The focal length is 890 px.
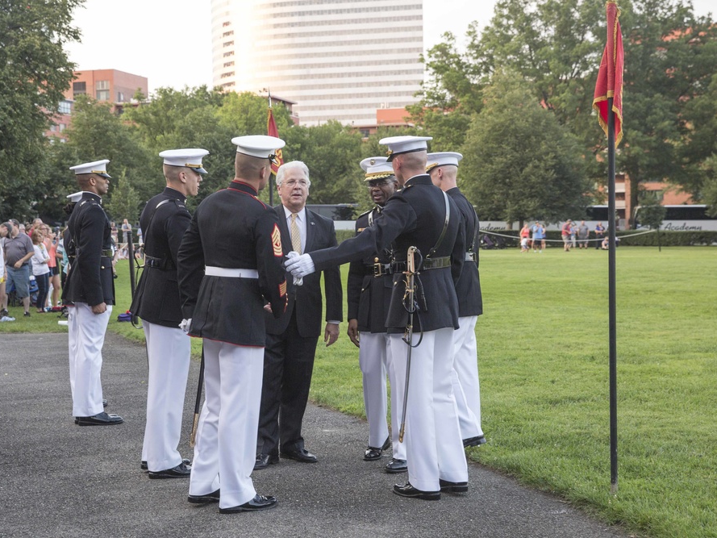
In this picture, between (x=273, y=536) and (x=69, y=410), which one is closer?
(x=273, y=536)

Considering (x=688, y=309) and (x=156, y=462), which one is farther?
(x=688, y=309)

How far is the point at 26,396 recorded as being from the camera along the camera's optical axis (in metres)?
9.26

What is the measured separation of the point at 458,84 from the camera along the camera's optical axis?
69461 mm

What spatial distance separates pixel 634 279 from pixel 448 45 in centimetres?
4841

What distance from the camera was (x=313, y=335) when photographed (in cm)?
667

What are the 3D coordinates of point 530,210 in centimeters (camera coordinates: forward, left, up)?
(6203, -1192, 409)

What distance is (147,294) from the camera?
625 cm

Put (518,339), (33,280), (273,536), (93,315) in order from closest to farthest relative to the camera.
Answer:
(273,536) → (93,315) → (518,339) → (33,280)

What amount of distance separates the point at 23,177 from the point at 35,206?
14007mm

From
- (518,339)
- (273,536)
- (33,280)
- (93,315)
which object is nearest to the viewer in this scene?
(273,536)

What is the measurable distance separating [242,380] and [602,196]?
71.0 metres

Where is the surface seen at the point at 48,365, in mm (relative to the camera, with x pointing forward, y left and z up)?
(11532, 4036, -1261)

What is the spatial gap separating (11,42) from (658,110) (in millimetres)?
47076

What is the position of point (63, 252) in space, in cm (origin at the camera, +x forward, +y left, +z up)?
(2124, 708, 41)

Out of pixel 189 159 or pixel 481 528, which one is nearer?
pixel 481 528

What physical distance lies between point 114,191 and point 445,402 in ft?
202

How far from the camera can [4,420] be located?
7.99m

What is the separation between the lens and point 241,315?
16.9ft

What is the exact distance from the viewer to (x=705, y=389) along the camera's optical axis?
9.14m

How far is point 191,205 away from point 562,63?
99.7 ft

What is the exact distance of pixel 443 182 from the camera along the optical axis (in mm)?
6712

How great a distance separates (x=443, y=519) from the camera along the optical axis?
510 cm
